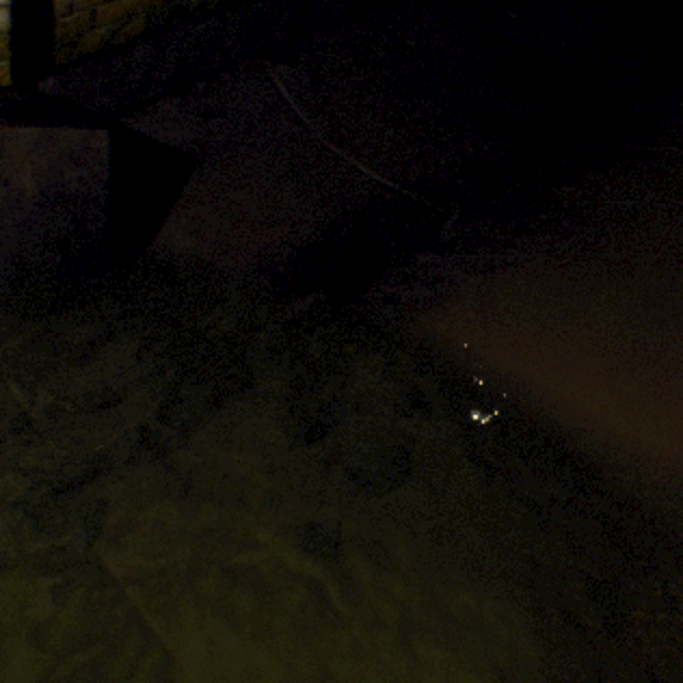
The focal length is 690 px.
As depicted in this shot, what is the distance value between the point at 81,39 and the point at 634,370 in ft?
8.28

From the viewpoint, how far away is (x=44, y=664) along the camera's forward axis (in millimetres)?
1637

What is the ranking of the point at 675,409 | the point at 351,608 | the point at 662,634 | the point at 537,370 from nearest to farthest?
the point at 662,634, the point at 351,608, the point at 675,409, the point at 537,370

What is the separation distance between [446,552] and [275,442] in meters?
0.61

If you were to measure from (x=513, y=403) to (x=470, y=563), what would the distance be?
1.56 feet

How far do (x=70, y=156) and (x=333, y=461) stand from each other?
3.89 feet

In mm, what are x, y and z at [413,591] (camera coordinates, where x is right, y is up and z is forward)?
(176, -544, 1589)

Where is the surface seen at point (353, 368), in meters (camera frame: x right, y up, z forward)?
(0.06, -0.07, 2.16)

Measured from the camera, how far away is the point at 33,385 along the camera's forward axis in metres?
2.28

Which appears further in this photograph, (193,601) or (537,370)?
(537,370)

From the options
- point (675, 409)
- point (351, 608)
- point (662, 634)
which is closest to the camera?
point (662, 634)

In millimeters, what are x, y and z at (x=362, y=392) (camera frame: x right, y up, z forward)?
(79, -141, 2078)

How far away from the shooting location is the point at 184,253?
259cm

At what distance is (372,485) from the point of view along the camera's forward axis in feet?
5.79

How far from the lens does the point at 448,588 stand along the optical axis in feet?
5.14

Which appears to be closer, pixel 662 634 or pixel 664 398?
pixel 662 634

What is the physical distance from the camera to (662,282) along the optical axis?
2.06m

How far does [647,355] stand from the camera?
6.12 feet

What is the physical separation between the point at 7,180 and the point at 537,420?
1613mm

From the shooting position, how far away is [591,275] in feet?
7.14

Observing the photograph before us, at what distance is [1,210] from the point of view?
215cm

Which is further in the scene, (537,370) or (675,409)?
(537,370)

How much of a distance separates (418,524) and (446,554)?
109mm
